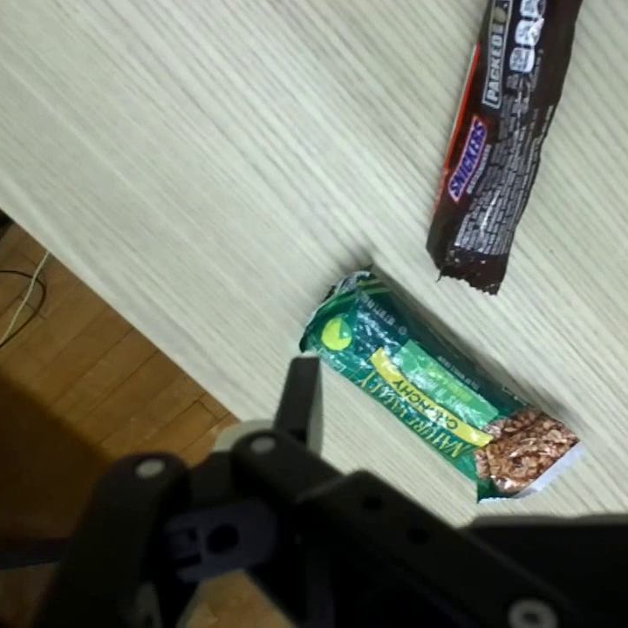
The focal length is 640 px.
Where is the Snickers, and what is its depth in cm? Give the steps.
Pixel: (503, 147)
Opposite edges: (454, 125), (542, 149)
Span in the image = √((542 - 454)² + (149 - 125)²) = 91 px
Actual span ≈ 3.5 cm
Depth = focal length · actual span / span in the image = 640 · 3.5 / 91 = 24.6 cm
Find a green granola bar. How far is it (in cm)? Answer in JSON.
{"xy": [430, 395], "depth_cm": 27.7}
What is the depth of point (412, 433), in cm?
31.4
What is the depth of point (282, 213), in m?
0.274
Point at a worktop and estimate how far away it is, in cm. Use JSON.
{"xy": [158, 201], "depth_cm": 27.6}
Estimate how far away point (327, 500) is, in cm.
9.1
